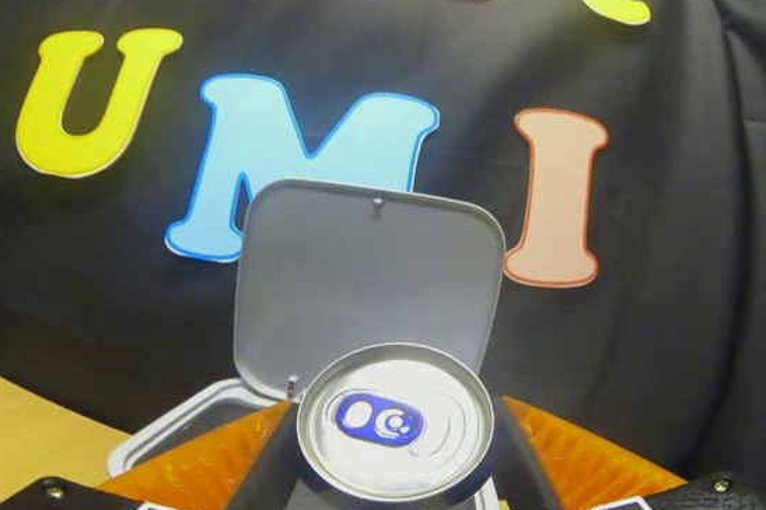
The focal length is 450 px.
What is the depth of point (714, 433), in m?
0.522
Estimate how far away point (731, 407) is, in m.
0.517
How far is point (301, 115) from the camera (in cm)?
58.4
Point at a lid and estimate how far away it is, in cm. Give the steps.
Position in the image: (367, 261)
Opposite edges: (237, 283), (494, 310)
Apparent size = sqrt((494 - 237)**2 + (310 - 283)**2) = 258 px
True size ~ 18.9 cm
Depth = focal length * true size / apparent size = 450 * 18.9 / 258 = 33.0 cm
